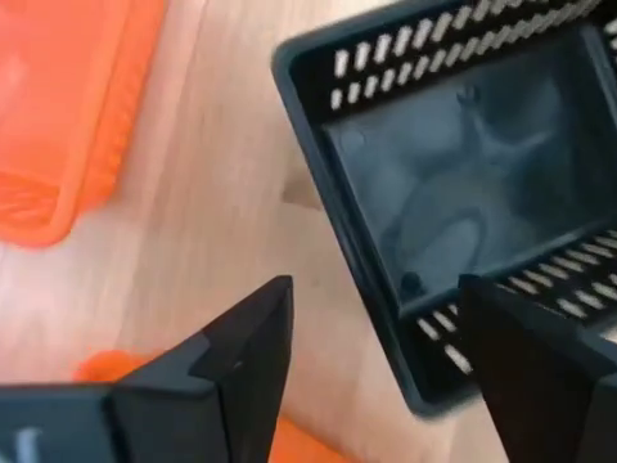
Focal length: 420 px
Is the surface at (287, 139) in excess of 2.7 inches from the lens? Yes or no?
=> yes
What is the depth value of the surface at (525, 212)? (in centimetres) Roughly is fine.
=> 17 centimetres
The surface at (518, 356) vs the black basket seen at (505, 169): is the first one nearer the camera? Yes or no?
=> yes
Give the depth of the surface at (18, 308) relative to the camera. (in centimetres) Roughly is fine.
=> 16 centimetres
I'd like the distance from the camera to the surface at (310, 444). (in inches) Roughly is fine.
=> 7 inches
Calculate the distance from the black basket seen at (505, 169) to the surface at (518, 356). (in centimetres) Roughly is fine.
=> 12 centimetres
